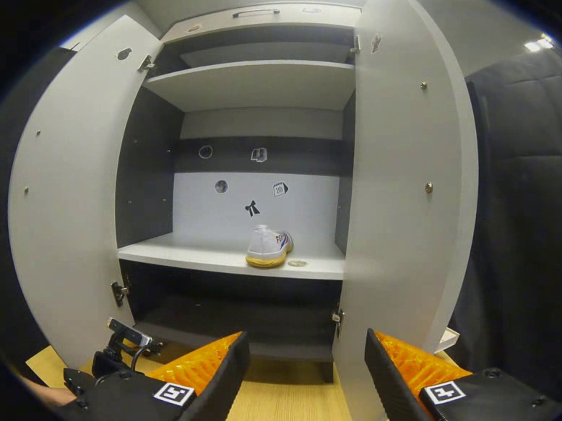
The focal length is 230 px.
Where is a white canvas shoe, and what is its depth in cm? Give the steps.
Position in the image: (272, 242)
Edge pixels: (250, 242), (286, 254)
Size in the image = sqrt((286 - 250)^2 + (254 - 242)^2) = 38 px
Real size: about 6.5 cm
Distance = focal length * real size / size in the image = 230 * 6.5 / 38 = 39.3 cm
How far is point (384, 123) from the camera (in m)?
0.219
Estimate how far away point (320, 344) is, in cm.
43.0
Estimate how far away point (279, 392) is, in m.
0.396
